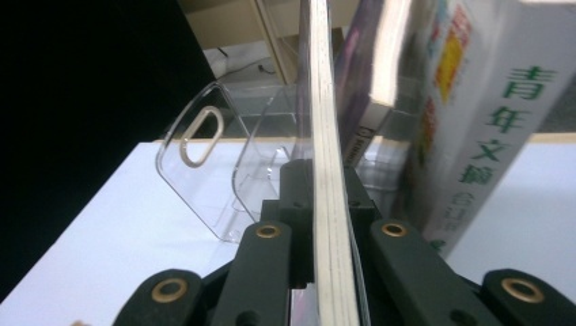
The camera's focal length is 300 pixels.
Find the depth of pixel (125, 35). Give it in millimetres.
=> 1320 millimetres
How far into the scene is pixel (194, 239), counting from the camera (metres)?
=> 0.387 metres
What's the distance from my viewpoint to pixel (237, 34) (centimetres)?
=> 166.4 centimetres
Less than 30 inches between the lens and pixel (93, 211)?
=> yes
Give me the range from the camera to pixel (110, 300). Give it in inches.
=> 14.3 inches
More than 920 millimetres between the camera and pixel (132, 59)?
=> yes
